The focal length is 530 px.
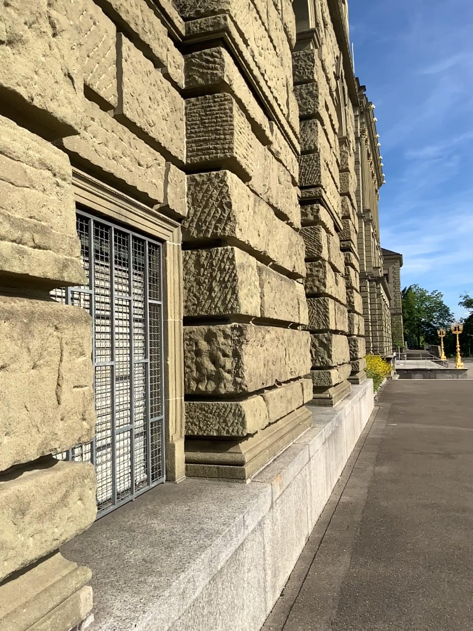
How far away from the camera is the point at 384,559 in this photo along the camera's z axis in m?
3.65

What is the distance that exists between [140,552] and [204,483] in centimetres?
102

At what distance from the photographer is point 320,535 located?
164 inches

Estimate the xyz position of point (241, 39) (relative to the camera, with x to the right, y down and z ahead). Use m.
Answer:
(0.04, -2.02, 3.95)

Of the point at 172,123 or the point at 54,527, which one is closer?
the point at 54,527

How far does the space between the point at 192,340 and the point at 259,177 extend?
5.06 feet

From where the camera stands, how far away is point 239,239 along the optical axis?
11.8ft

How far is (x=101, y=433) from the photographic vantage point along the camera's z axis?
2.68 m

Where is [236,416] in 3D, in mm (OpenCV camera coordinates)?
(7, 685, 3338)

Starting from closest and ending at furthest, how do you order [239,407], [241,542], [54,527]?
[54,527]
[241,542]
[239,407]

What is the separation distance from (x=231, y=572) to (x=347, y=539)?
1828 mm

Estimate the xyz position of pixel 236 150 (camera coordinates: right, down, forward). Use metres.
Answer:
(0.01, -1.11, 3.70)

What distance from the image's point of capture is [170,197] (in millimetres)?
3326

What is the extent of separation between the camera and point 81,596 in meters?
1.61

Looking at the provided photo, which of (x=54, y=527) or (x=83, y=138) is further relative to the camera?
(x=83, y=138)

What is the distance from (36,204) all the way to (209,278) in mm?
1962

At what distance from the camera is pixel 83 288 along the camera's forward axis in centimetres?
279

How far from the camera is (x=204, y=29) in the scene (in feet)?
11.5

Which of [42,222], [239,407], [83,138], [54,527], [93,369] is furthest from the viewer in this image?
[239,407]

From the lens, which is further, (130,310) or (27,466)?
(130,310)

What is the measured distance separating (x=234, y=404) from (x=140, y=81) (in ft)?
6.54

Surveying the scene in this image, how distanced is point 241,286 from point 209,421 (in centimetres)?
91

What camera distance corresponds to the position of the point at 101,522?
8.22 ft
